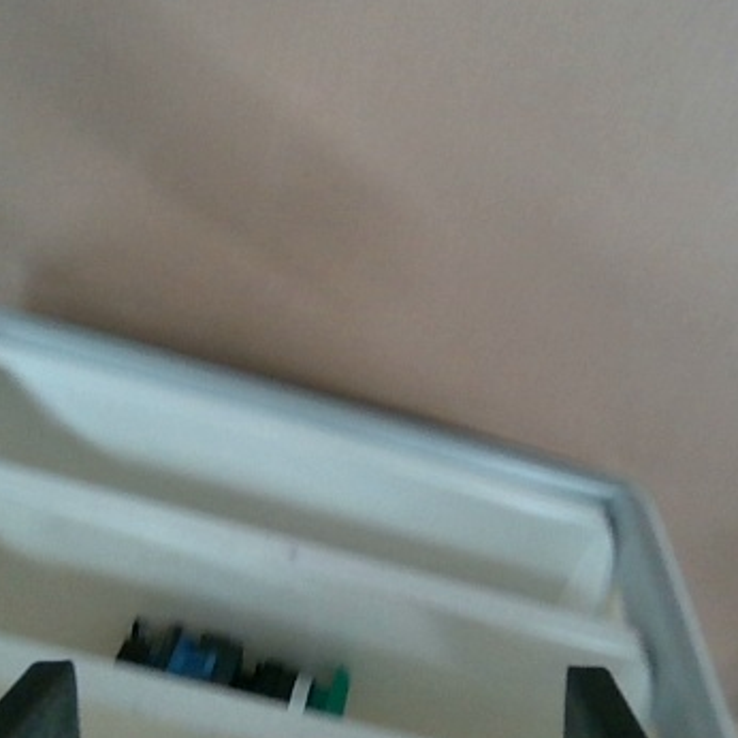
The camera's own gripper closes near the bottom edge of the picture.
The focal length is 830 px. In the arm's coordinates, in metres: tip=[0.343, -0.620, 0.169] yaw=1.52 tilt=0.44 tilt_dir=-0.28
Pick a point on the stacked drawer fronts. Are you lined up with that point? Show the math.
Stacked drawer fronts: pixel (284, 562)
Where the gripper would land: (391, 336)
Error right in the image ~ -0.027 m
Error up in the image ~ -0.037 m
Image right, in the arm's axes = (cos(yaw), sin(yaw)) = (cos(1.52), sin(1.52)) = (0.051, 0.999)
Image up, in the arm's axes = (-sin(yaw), cos(yaw)) = (-0.999, 0.051)
Move = error right * image right + error up * image up = -0.027 * (0.051, 0.999) + (-0.037) * (-0.999, 0.051) = (0.036, -0.029) m
Goal = tip + move = (0.343, -0.620) + (0.036, -0.029) = (0.379, -0.649) m
Distance to move = sqrt(0.036**2 + (-0.029)**2) = 0.046 m
Lined up (within 0.02 m)? 0.046 >= 0.02, so no
